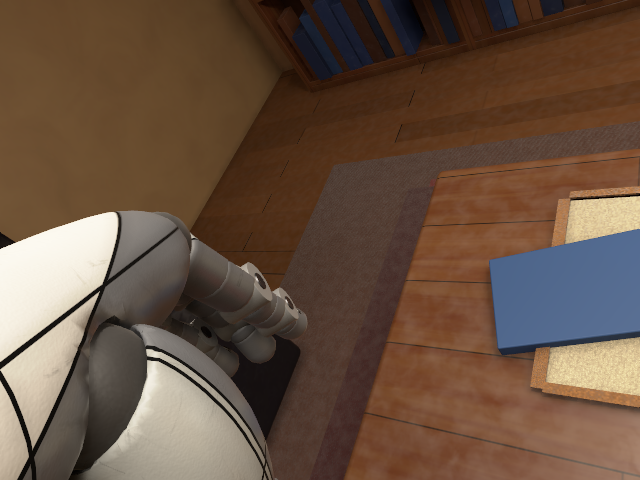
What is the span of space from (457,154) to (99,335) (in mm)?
2365

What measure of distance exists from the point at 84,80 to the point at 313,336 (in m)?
1.888

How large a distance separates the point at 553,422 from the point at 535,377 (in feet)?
0.221

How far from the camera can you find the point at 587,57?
2248 mm

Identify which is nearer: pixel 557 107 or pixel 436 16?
pixel 557 107

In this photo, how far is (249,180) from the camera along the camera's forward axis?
3195 millimetres

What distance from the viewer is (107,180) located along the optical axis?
109.21 inches

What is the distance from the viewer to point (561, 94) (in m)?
2.195

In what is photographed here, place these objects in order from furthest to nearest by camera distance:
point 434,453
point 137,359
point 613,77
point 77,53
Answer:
point 77,53 → point 613,77 → point 434,453 → point 137,359

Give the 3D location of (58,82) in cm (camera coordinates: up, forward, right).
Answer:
(82.5, 257.4, -136.9)

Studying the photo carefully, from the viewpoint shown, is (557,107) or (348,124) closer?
(557,107)

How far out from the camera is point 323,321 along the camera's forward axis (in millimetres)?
2124

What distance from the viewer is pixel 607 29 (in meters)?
2.289

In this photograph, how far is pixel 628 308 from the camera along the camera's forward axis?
72.9 centimetres

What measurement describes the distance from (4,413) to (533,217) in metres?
0.995

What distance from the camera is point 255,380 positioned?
1.856m

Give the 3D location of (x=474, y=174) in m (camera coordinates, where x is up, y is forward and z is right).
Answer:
(0.146, 1.093, 0.343)

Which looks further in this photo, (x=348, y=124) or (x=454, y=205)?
(x=348, y=124)

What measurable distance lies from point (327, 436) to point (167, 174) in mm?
1989

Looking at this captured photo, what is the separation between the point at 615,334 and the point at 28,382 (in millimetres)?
815

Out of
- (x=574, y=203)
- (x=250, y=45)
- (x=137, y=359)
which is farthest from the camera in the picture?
(x=250, y=45)

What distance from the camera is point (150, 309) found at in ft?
0.330

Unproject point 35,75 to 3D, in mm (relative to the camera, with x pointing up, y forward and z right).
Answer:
(832, 2485, -1439)
